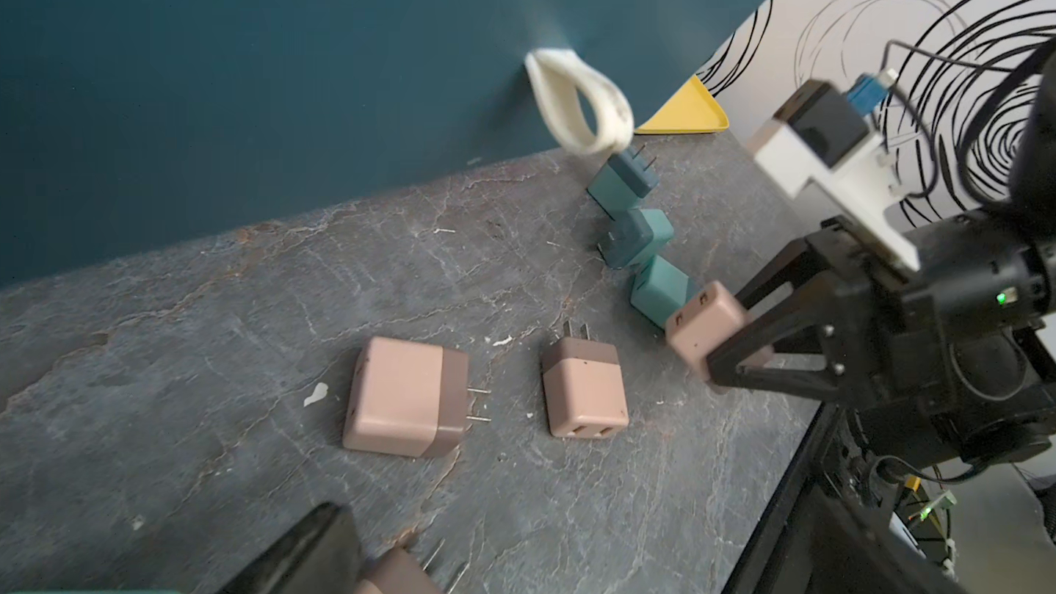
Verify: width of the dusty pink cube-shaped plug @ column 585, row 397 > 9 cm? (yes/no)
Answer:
no
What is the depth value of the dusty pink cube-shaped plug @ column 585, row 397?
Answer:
Looks like 260 mm.
